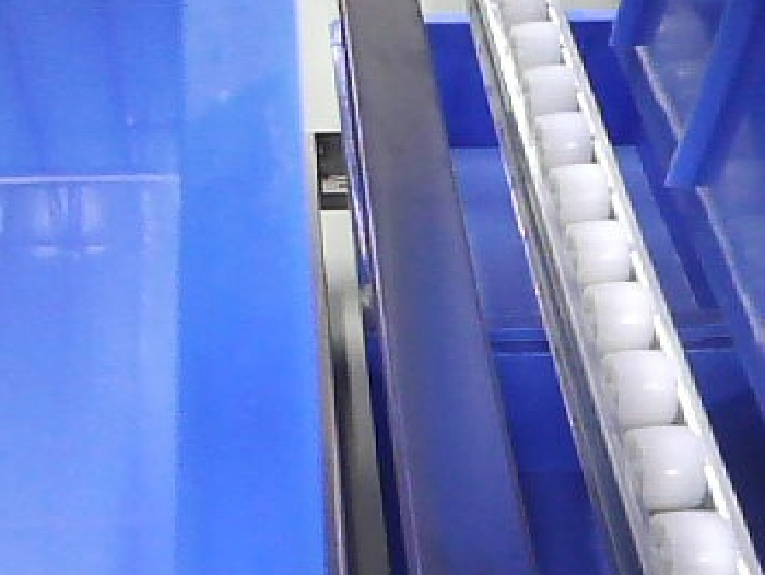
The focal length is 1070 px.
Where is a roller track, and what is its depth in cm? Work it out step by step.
Pixel: (643, 451)
Edges: (582, 452), (702, 410)
Apparent size = sqrt((702 - 582)^2 + (452 - 410)^2) = 127 px
Physical size ≈ 4.9 cm
Depth = focal length * physical size / apparent size = 1070 * 4.9 / 127 = 41.3 cm
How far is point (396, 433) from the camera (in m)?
0.350
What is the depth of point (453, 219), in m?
0.400
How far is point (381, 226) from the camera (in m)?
0.391
